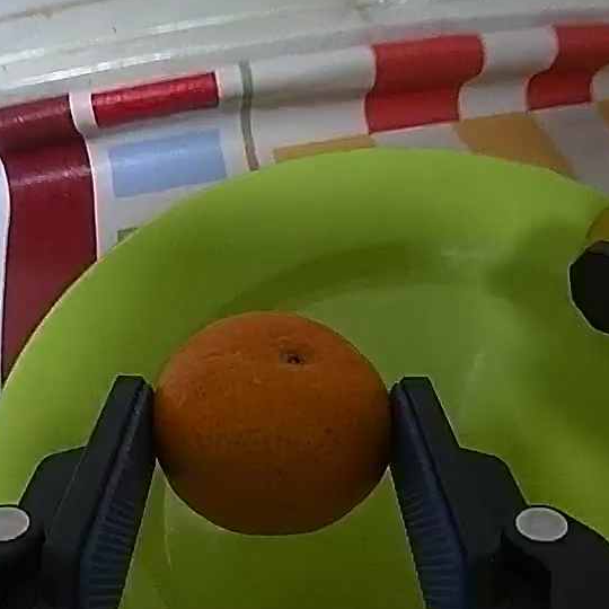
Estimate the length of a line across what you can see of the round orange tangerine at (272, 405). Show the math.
Physical size ≈ 3.7 cm
Endpoints: (272, 310), (272, 536)
Size in the image = 536 - 310 = 226 px
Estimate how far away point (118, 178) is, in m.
0.243
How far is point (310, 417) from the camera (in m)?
0.101
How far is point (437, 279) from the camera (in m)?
0.201
